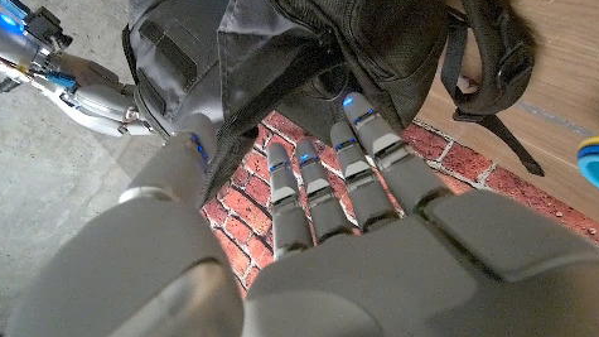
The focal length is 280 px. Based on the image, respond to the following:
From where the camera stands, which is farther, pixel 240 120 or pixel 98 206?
pixel 98 206

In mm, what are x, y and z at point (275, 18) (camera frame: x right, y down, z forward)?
(-18, -100, 204)

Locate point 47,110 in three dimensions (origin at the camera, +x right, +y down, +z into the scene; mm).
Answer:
(-787, -166, 865)

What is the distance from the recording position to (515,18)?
255mm

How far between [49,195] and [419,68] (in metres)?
1.269

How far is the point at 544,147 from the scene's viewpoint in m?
0.407

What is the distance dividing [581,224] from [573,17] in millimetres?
450

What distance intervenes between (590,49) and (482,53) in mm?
78

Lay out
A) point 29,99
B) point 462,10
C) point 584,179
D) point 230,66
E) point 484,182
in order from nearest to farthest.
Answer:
point 230,66
point 462,10
point 584,179
point 484,182
point 29,99

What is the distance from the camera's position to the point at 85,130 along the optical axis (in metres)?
0.964

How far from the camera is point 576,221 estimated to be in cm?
50.5

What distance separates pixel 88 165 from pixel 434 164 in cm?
115.8

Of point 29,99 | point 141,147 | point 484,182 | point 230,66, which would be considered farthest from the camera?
point 141,147

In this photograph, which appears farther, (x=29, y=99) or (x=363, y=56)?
(x=29, y=99)

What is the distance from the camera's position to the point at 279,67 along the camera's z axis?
0.209 metres

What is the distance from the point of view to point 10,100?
0.799 m

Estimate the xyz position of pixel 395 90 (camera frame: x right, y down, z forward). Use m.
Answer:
(0.085, -0.064, 0.250)

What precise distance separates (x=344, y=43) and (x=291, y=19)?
44 millimetres

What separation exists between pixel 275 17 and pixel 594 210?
58.1 centimetres

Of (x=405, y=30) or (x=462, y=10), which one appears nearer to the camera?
(x=405, y=30)

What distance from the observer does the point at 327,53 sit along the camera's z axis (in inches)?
8.86

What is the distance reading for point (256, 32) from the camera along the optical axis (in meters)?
0.202

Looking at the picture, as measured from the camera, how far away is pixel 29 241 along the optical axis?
1.039m
